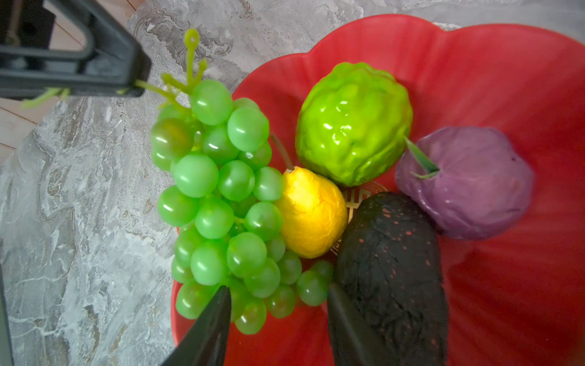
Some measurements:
Could you tell me whether the bumpy lime-green ball at <356, 111> would fit into a gap 100 mm wide?
yes
Camera-to-yellow lemon range, in millimeters? A rough figure will do. Digits only.
112
Which of the purple ball at <474, 199> and the red fruit bowl is the camera farther from?
red fruit bowl
